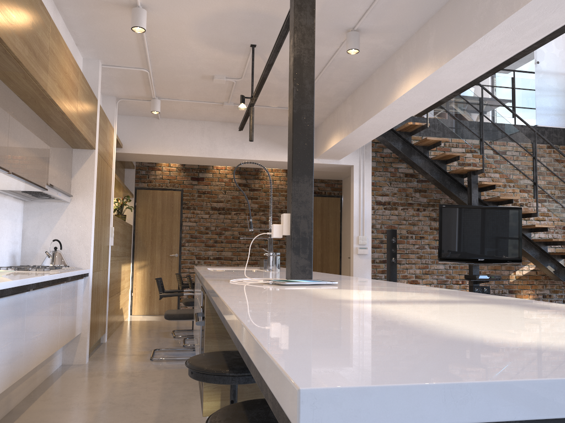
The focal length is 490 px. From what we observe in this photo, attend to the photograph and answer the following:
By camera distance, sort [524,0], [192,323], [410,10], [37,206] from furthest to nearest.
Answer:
1. [192,323]
2. [37,206]
3. [410,10]
4. [524,0]

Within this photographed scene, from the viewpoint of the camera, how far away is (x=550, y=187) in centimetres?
666

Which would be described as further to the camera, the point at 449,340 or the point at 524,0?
the point at 524,0

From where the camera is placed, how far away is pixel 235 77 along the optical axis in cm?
511

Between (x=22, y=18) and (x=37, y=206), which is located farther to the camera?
(x=37, y=206)

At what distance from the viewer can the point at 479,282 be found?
21.2 ft

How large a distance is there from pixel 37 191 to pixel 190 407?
2.13 meters

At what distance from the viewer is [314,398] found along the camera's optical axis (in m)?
0.39

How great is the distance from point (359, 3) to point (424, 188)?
167 inches

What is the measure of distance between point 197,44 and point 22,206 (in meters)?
2.15

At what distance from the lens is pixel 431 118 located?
7.45 meters

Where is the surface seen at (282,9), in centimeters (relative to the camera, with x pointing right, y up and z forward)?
(0, 158, 368)

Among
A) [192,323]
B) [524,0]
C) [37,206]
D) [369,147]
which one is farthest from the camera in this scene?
[369,147]

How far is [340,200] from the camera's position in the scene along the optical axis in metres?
8.92

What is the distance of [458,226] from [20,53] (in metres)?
5.39

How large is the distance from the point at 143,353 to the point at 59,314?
150 cm

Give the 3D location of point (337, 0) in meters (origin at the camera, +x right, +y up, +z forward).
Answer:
(0.40, 1.58, 3.53)

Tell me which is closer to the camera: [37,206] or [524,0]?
[524,0]

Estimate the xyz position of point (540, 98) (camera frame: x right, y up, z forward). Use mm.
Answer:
(4104, 1924, 7784)

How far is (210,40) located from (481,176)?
199 inches

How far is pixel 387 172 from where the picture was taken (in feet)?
23.8

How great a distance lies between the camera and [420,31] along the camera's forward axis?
3.94 m

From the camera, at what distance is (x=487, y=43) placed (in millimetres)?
3198
